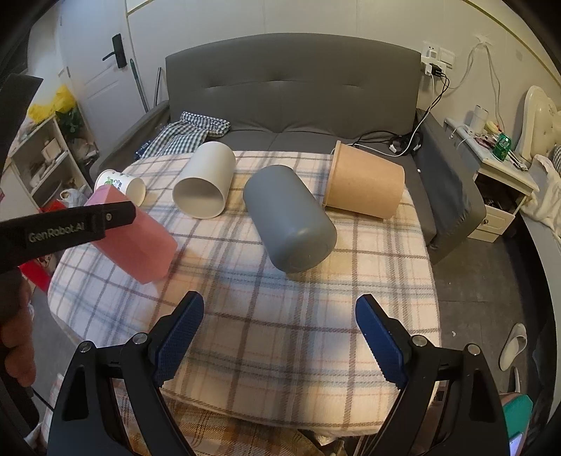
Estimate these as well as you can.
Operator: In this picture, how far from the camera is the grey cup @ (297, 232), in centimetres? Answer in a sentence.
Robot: The camera sees the grey cup @ (297, 232) at a depth of 18.3 centimeters.
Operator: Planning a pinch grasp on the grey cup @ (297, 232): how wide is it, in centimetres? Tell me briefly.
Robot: The grey cup @ (297, 232) is roughly 6.6 centimeters across.
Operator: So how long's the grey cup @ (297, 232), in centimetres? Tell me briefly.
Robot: End to end, the grey cup @ (297, 232) spans about 11.7 centimeters.
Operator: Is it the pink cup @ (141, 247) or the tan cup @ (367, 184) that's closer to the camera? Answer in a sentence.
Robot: Weighing the pink cup @ (141, 247) against the tan cup @ (367, 184) for camera distance, the nearer is the pink cup.
